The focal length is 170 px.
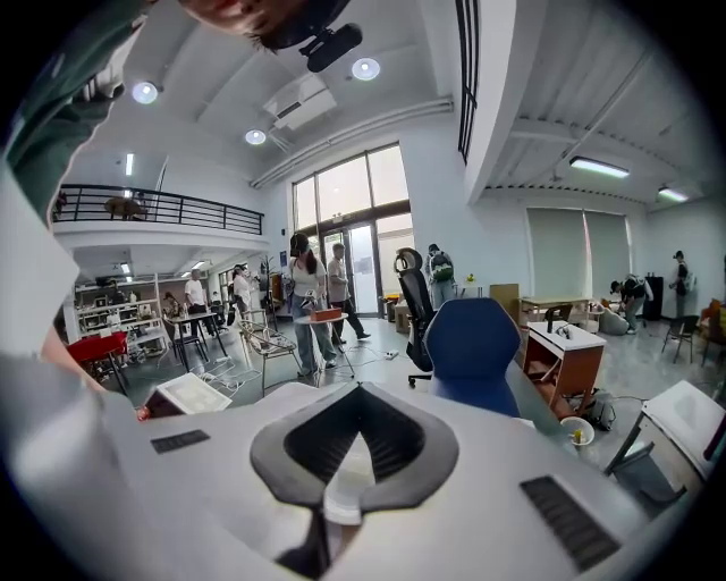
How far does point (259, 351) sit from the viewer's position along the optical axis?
3.688 ft

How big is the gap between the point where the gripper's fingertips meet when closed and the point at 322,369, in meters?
1.899

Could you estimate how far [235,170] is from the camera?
12.024 ft

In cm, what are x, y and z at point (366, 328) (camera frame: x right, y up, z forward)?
(7.0, -59.5, 324.6)

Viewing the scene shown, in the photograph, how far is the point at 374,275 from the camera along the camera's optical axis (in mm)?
3963

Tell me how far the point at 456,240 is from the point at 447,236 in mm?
186

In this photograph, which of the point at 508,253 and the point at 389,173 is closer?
the point at 508,253

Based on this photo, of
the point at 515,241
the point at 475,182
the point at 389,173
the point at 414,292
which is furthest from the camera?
the point at 389,173

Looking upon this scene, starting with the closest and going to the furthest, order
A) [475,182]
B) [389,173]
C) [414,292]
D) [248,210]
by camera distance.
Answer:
[414,292]
[475,182]
[389,173]
[248,210]

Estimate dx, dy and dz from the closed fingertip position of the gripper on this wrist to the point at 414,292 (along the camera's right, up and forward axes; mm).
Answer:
(341, 87, 980)

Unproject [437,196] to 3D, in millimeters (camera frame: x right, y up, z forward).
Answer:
(1476, 2012, 2978)

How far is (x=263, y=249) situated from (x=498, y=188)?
6.045 meters

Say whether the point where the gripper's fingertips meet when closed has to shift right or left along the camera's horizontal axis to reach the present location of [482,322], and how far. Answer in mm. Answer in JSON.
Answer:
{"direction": "right", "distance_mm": 568}

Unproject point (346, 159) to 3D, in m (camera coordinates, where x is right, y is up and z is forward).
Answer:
(-0.446, 3.671, 3.817)

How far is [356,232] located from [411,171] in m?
1.853

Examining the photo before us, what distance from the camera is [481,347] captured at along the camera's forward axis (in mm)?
689

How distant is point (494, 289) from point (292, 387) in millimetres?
3489

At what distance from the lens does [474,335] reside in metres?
0.713

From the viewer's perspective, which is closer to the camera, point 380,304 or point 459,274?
point 459,274

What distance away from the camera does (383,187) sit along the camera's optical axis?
142.52 inches

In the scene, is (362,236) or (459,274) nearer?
(459,274)

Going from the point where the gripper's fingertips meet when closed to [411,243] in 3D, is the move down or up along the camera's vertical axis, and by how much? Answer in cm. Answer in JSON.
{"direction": "up", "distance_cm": 123.9}

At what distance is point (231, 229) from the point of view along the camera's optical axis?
383.2 centimetres

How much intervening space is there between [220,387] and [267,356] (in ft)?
2.906

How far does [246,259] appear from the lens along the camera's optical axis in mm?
5233

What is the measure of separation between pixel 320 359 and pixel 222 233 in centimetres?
408.9

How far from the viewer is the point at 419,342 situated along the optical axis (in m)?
1.103
